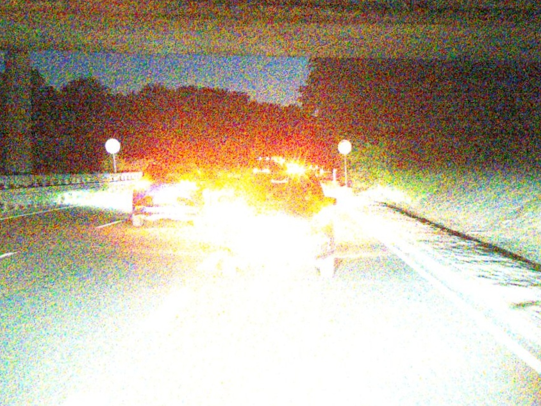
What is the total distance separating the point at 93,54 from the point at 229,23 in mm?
16310

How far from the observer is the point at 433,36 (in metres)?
33.4

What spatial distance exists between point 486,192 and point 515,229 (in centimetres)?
1113

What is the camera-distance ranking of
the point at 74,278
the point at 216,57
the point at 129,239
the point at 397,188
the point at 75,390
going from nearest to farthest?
the point at 75,390 → the point at 74,278 → the point at 129,239 → the point at 216,57 → the point at 397,188

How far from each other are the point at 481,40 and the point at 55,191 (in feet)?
55.7

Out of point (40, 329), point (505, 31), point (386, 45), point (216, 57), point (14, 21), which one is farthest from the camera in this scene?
point (216, 57)

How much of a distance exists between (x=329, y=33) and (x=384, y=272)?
17.2 metres

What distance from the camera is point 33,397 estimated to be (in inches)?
280

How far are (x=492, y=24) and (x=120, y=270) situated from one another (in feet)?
58.5

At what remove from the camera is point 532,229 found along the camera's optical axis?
25.9 meters

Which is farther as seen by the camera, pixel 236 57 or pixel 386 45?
pixel 236 57

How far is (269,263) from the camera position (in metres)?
13.7

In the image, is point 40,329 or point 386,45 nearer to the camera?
point 40,329

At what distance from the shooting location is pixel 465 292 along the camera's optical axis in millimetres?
13328

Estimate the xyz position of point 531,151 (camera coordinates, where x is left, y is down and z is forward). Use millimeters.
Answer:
(-11057, -2101, 43492)

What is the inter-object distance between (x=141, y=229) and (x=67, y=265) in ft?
33.6

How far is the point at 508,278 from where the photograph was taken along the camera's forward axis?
1453cm

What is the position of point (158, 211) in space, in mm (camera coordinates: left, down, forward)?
(2782, 189, 25914)

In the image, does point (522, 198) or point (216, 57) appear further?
point (216, 57)

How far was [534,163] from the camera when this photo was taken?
3817cm

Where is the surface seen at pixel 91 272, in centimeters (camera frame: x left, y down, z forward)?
(270, 99, 1580)

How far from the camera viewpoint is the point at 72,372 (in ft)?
26.4

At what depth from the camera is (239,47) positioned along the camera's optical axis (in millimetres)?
38557
